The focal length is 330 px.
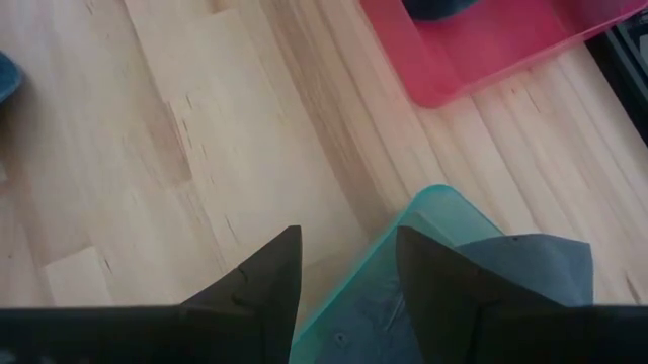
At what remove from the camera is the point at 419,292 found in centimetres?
8.6

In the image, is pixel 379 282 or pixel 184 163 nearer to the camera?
pixel 379 282

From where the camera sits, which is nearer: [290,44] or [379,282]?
[379,282]

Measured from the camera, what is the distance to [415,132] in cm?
29.3

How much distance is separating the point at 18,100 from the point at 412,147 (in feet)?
1.14

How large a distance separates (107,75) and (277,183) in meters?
0.18

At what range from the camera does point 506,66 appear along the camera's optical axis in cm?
30.6

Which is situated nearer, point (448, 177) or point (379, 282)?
point (379, 282)

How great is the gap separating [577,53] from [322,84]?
251mm

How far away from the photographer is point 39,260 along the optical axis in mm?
261

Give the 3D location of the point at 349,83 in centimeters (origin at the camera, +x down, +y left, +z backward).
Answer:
(-9.1, -2.5, -29.8)

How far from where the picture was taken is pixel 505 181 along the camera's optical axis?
0.29 metres

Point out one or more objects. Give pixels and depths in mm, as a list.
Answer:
- grey hat (527,265): 170 mm
- teal bin (371,285): 208 mm

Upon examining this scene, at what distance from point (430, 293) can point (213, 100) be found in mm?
265

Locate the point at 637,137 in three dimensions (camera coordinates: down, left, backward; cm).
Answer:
(-4.3, -29.2, -30.2)

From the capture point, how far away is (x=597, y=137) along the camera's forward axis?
0.985 ft

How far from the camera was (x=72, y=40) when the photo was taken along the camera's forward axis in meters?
0.30

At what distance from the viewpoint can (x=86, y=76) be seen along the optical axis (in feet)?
0.95
